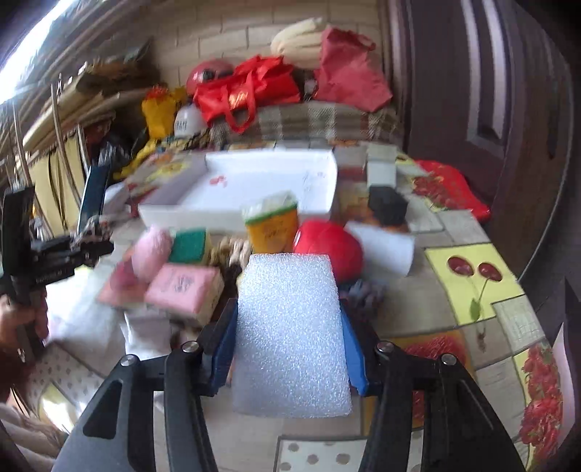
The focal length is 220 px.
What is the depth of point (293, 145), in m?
0.628
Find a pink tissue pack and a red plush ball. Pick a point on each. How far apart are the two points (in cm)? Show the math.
Pink tissue pack: pixel (188, 291), depth ~ 18.0 cm
Red plush ball: pixel (317, 236), depth ~ 18.3 cm
Offset across the image ~ 12.1 cm
Depth offset = 18.3 - 18.0 = 0.3 cm
Straight-line distance = sqrt(offset across the image**2 + depth offset**2) = sqrt(12.1**2 + 0.3**2) = 12.1 cm
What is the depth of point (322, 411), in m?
0.070
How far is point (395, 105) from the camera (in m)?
0.683
